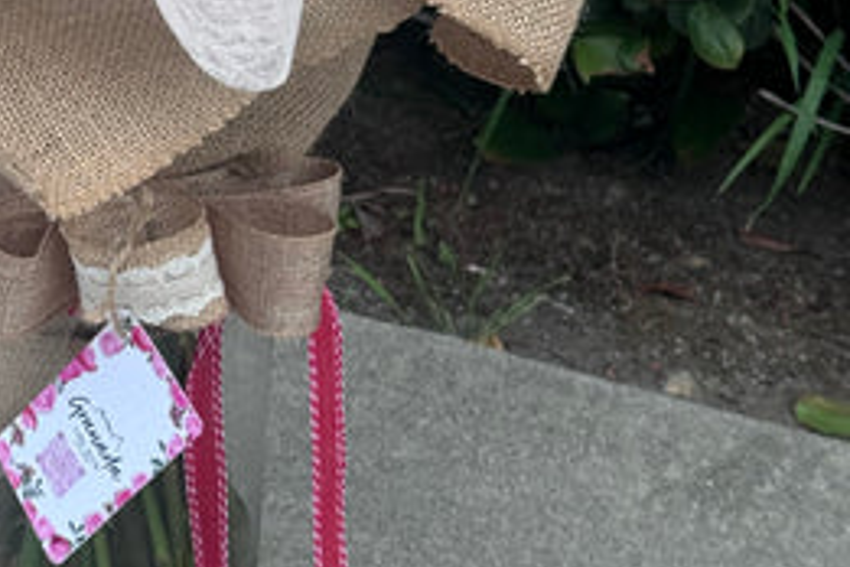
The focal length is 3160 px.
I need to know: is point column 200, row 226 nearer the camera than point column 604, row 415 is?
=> yes
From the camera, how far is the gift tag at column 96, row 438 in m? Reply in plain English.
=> It's roughly 1.36 m from the lens.
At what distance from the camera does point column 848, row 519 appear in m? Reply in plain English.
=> I'd estimate 1.71 m.
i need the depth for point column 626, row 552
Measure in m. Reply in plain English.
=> About 1.67 m.
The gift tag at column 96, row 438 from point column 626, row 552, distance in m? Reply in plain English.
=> They're about 0.43 m apart.
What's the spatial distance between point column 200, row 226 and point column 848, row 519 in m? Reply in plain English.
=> Best guess: 0.53 m.
